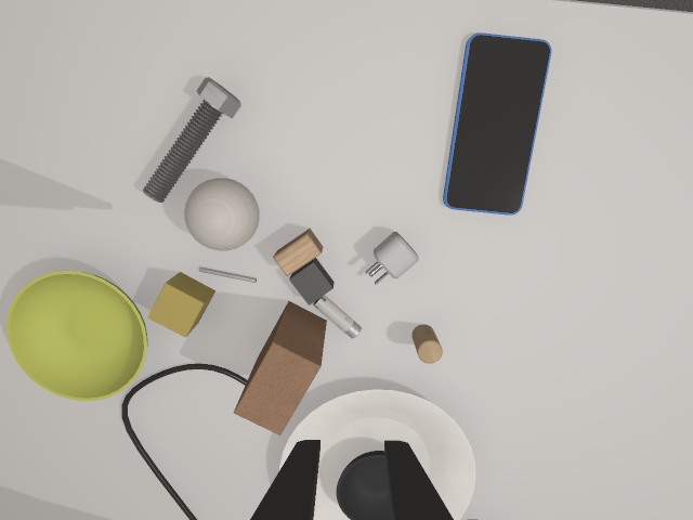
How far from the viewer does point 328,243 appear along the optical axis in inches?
16.74

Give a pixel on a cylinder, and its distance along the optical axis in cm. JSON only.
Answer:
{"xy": [427, 343], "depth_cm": 40.4}

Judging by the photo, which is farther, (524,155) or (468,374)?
(468,374)

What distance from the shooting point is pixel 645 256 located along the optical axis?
1.401 ft

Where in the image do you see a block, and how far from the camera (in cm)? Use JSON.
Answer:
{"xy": [312, 281], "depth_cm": 41.1}

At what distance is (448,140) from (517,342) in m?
0.206

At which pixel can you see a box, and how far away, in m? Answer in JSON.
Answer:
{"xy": [284, 369], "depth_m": 0.348}

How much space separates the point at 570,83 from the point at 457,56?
0.100m

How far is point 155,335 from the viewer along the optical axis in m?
0.447

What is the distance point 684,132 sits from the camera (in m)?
0.401

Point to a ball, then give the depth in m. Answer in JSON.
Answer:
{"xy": [221, 213], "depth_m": 0.359}

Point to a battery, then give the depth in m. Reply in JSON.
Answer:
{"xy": [338, 316], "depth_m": 0.427}

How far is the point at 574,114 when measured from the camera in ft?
1.306

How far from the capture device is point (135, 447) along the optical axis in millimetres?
476

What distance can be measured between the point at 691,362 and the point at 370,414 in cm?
32.0

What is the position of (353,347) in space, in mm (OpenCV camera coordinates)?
(7, 85, 449)

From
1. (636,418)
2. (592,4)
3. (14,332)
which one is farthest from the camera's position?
(636,418)

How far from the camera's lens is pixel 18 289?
1.433 ft

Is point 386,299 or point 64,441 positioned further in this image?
point 64,441

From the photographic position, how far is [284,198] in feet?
1.364

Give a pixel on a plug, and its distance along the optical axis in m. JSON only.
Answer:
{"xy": [393, 257], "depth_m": 0.394}

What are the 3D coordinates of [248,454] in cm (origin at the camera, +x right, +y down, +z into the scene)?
(-10.2, 20.2, 47.8)

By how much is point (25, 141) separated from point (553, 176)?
18.48 inches
